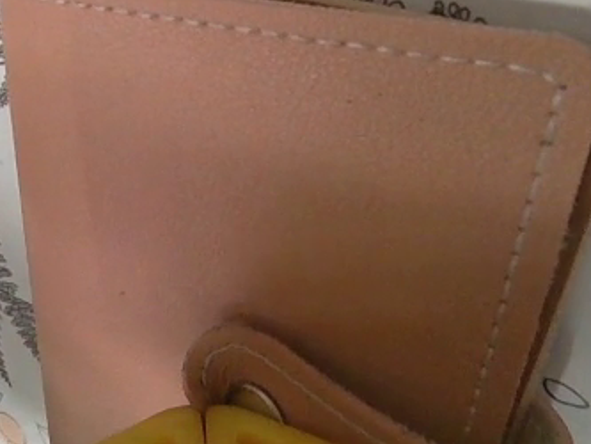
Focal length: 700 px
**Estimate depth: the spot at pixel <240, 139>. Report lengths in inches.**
3.1 in from the camera.

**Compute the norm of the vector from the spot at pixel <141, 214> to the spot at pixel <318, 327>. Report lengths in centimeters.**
roughly 2.7 cm

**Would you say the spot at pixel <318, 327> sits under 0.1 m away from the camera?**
yes

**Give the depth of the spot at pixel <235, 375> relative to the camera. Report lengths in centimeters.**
About 9.0 cm from the camera.

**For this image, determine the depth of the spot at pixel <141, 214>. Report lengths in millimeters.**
The depth is 90 mm.

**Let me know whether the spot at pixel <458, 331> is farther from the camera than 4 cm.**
yes

